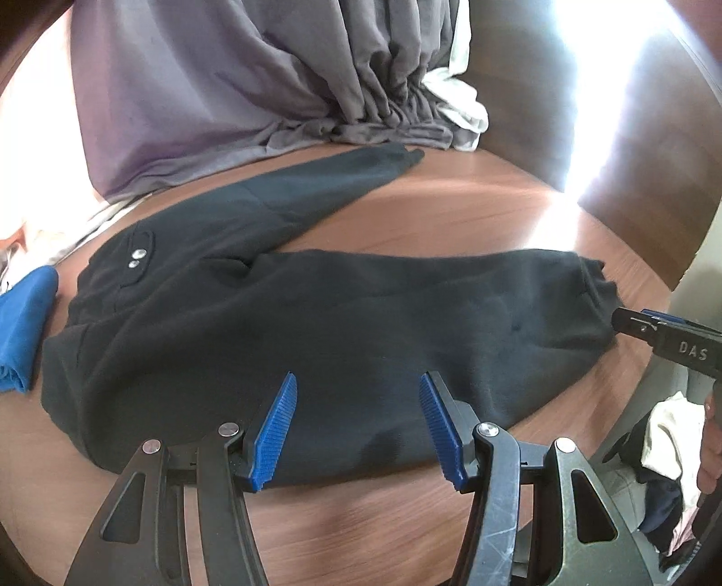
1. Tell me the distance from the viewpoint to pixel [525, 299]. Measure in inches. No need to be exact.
7 in.
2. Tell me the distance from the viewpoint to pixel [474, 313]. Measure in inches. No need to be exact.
7 in.
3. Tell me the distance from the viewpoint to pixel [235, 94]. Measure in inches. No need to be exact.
15 in.
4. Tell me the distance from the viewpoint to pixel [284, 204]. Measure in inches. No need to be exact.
12 in.
